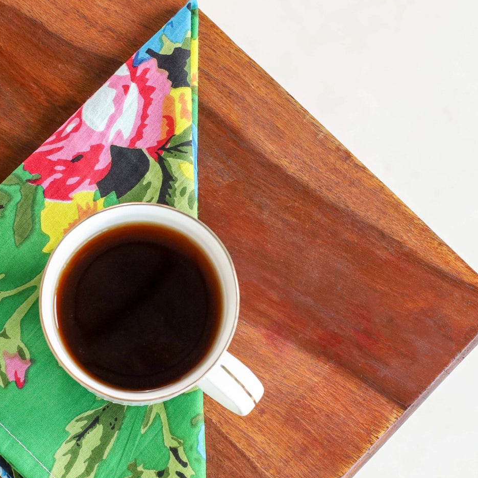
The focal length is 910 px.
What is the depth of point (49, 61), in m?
0.454
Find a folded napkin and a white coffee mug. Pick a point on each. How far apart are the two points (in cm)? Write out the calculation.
Folded napkin: at (17, 371), depth ≈ 42.2 cm
White coffee mug: at (211, 366), depth ≈ 37.4 cm
Difference across the image ≈ 8.7 cm
Depth difference = 42.2 - 37.4 = 4.8 cm
Straight-line distance = √(difference across the image² + depth difference²) = √(8.7² + 4.8²) = 9.9 cm
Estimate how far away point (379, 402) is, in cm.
44.8
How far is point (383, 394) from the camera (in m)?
0.448
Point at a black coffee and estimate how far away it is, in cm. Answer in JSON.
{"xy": [138, 306], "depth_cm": 40.5}
